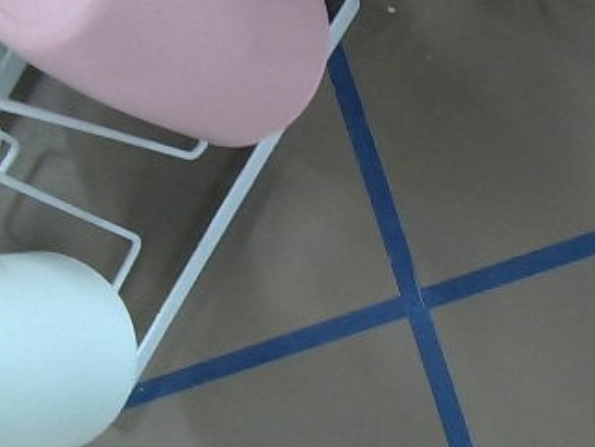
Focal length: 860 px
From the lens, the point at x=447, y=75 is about 0.374 m away.
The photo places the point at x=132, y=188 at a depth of 0.406 m.
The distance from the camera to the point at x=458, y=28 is 0.375 m.
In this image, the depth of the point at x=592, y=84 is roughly 0.358 m.
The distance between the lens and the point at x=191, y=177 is 0.399 m.
